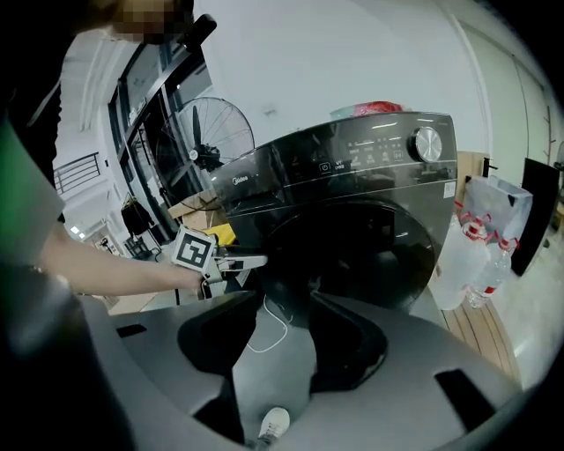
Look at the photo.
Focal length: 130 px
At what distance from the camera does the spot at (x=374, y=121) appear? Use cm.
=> approx. 15.8cm
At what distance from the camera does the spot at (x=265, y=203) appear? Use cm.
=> approx. 29.4cm
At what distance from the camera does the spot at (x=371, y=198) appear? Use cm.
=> approx. 21.7cm
